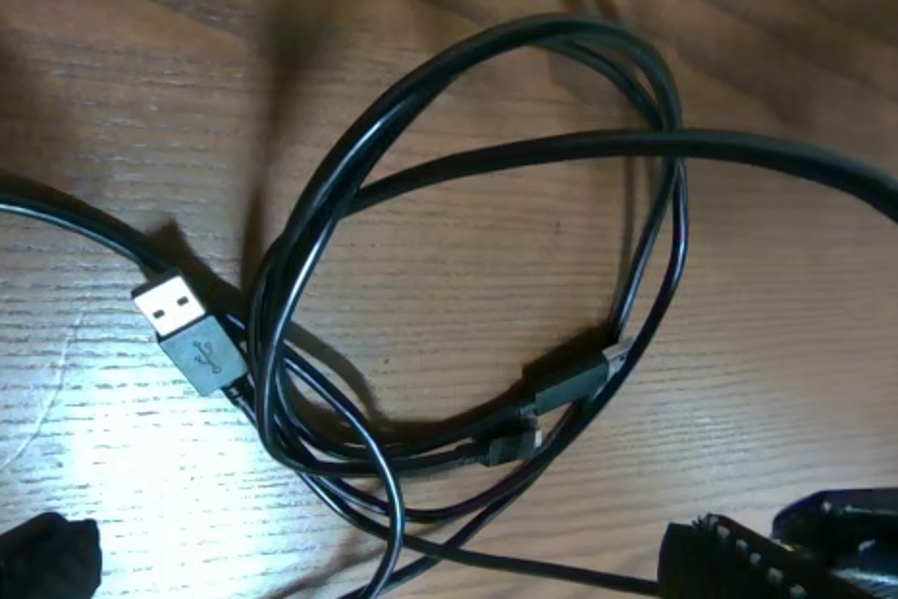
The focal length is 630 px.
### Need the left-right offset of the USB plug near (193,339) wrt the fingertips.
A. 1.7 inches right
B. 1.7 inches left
B.

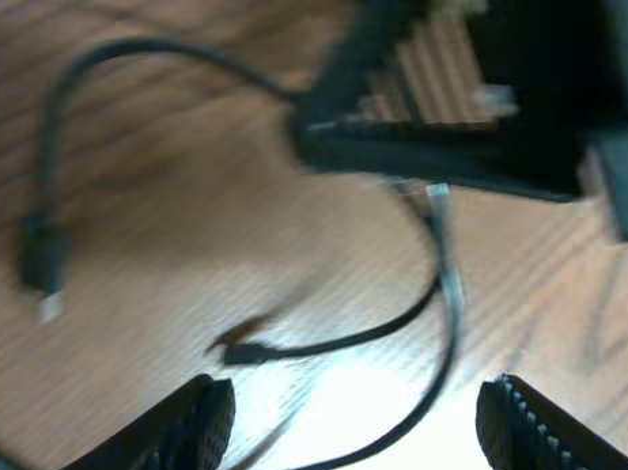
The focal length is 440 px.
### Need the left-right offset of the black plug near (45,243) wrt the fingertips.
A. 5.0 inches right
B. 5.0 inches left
B.

